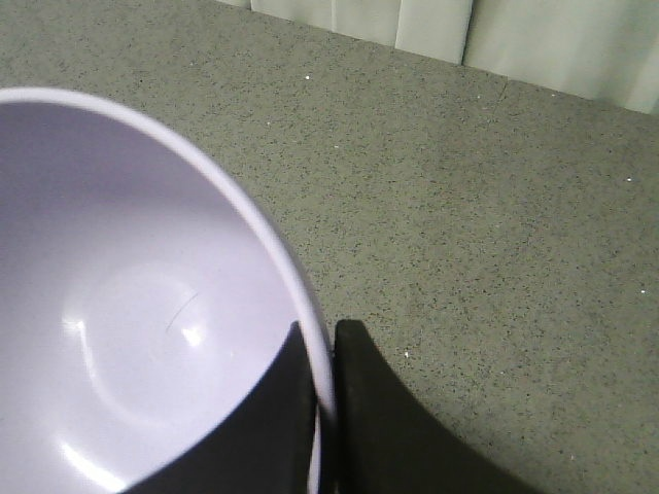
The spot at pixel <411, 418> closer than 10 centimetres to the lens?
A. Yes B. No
A. Yes
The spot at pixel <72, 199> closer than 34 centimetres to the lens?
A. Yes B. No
A. Yes
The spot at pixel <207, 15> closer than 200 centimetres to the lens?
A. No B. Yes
B. Yes
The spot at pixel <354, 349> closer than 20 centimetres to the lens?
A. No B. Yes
B. Yes
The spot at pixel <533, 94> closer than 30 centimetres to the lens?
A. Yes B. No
B. No
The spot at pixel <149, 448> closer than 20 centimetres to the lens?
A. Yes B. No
A. Yes
